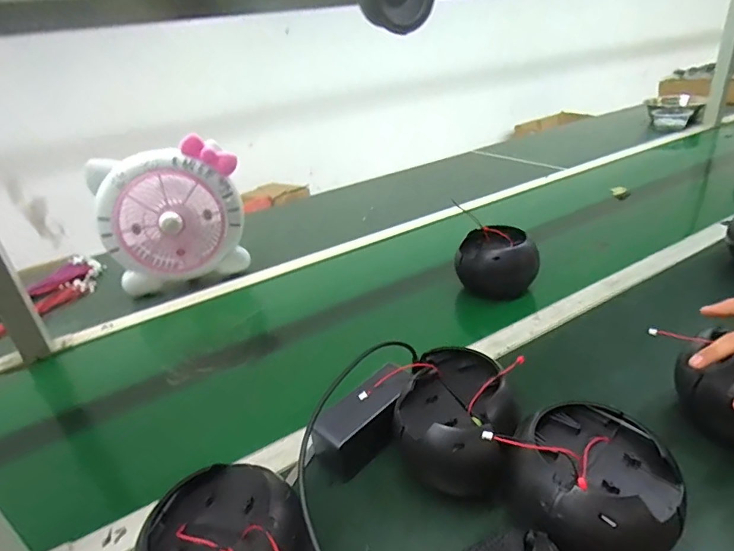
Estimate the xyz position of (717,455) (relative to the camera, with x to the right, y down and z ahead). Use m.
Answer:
(0.335, 0.172, 0.443)

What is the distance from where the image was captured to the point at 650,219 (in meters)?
1.014

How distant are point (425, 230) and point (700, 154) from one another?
43.36 inches

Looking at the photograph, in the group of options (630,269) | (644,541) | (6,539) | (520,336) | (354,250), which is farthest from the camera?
(354,250)

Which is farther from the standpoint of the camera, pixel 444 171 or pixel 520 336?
pixel 444 171

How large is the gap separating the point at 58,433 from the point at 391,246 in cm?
70.0

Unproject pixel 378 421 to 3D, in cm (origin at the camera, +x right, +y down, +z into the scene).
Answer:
(1.2, 15.3, 48.4)

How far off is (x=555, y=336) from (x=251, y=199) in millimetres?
2054

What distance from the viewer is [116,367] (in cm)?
82.6

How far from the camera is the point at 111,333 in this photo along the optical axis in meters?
0.827

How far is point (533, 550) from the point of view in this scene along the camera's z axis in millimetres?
337

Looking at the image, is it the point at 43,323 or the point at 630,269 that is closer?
the point at 630,269

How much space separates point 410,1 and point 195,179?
2.178ft

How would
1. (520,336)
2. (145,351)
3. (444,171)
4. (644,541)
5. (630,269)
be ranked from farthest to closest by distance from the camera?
(444,171) → (145,351) → (630,269) → (520,336) → (644,541)

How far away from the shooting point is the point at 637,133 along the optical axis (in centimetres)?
195.7

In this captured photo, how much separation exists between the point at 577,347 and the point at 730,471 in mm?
221

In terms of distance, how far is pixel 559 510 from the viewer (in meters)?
0.349

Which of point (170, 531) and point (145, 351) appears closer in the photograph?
point (170, 531)

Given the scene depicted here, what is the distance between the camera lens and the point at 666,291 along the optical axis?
28.00 inches

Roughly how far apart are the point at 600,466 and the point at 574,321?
332mm

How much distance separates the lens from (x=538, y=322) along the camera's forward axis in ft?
2.216

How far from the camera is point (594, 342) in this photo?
0.634m

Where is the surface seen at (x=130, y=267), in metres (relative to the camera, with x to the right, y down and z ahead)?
(-0.494, -0.017, 0.970)
